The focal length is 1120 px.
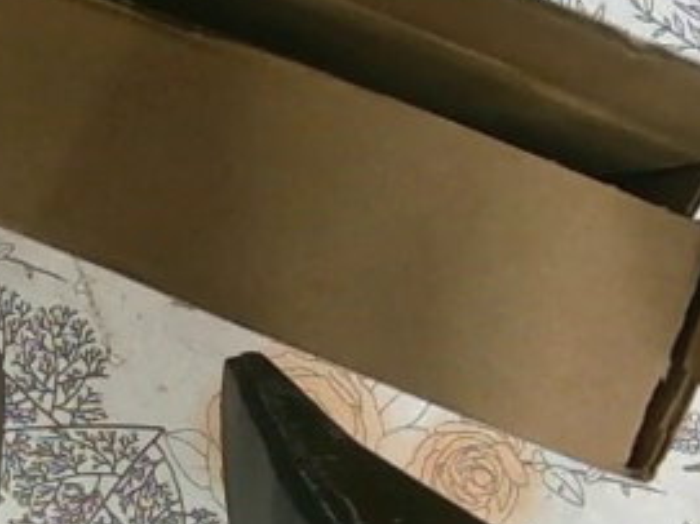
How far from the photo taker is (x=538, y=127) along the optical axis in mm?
139

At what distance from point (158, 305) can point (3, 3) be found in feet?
0.46

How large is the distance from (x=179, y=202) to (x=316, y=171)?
15 mm

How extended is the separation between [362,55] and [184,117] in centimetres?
2.4

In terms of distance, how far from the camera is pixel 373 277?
0.13 metres

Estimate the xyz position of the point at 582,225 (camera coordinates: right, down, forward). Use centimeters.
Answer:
(2.5, -0.4, 13.1)

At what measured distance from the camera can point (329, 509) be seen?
0.09 m

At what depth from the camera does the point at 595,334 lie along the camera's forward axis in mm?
132

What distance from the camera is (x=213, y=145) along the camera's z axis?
12.2 centimetres

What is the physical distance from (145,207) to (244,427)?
0.089 ft

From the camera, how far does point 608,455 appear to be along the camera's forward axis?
0.435ft

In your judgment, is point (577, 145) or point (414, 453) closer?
point (577, 145)

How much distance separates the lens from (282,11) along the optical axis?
12.5 centimetres

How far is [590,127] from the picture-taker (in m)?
0.13

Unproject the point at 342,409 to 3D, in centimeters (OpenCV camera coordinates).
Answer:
(-0.3, 3.4, 26.2)

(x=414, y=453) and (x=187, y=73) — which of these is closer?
(x=187, y=73)

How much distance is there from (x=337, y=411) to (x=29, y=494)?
0.240 ft

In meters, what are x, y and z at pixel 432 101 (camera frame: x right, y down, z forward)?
(0.009, -0.019, 0.140)

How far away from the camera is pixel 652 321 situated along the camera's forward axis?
0.13 meters

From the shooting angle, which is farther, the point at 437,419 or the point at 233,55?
the point at 437,419

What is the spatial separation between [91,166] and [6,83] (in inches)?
0.52
